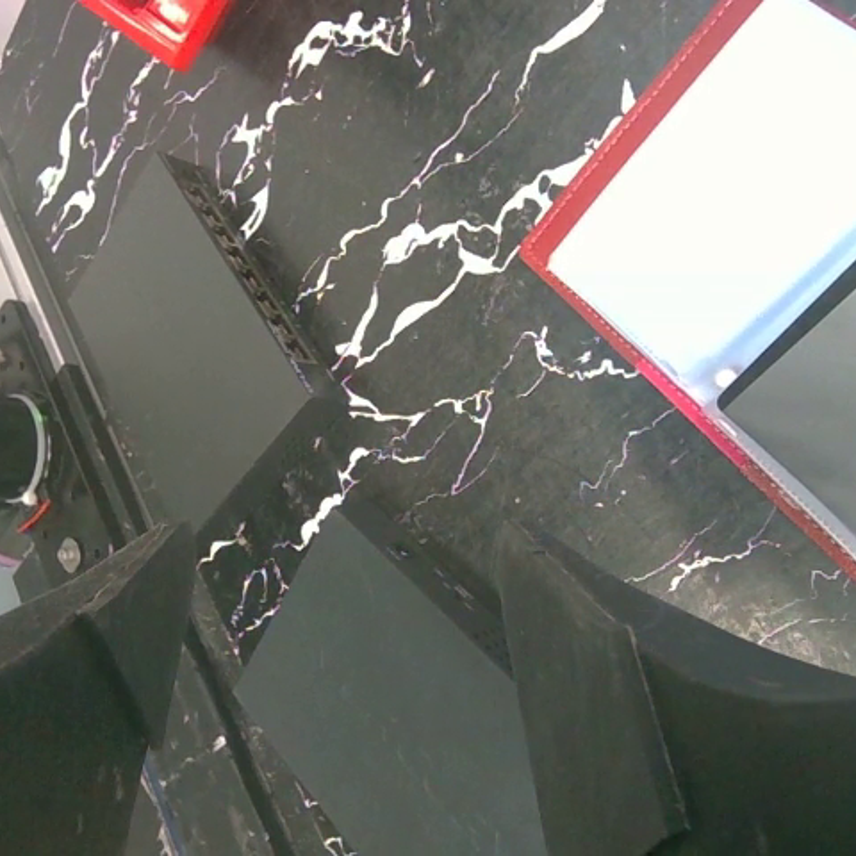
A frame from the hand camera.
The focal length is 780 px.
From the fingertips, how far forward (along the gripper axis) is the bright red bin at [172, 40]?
About 10.8 in, forward only.

